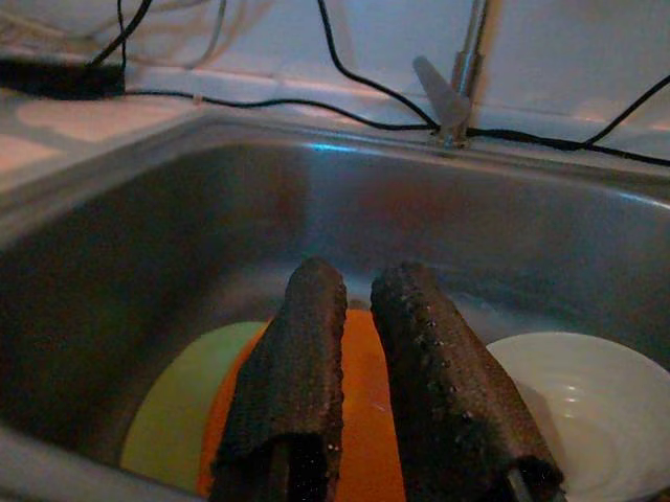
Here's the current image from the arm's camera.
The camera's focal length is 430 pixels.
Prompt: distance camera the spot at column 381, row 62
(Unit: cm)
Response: 46.6 cm

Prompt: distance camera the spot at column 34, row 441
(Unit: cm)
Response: 11.9 cm

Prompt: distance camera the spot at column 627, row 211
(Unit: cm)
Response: 37.9 cm

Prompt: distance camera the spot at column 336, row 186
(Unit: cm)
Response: 44.0 cm

